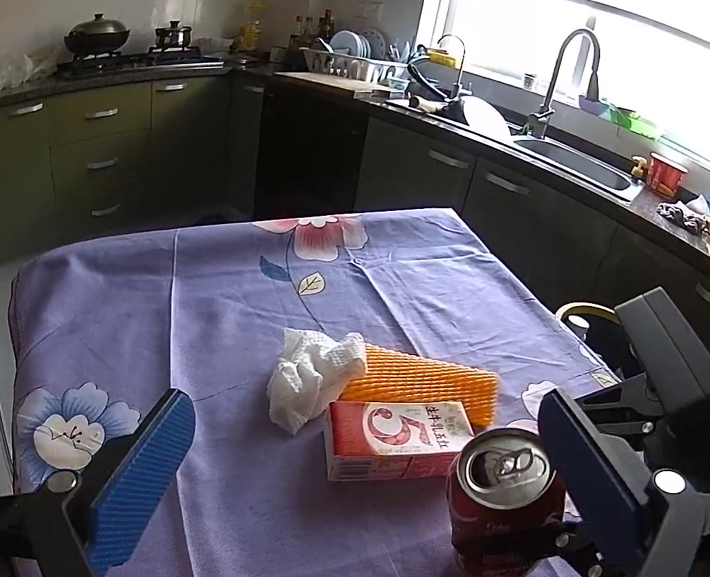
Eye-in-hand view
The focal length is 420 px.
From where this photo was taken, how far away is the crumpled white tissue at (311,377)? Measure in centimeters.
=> Roughly 34 centimeters from the viewpoint.
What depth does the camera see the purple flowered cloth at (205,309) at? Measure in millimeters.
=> Its depth is about 442 millimeters.
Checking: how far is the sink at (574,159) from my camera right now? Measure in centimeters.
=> It's 121 centimeters away.
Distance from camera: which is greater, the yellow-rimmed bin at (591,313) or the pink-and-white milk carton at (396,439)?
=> The yellow-rimmed bin, I'd say.
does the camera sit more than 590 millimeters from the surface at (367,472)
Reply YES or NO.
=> NO
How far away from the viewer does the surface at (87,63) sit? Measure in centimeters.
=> Around 142 centimeters.
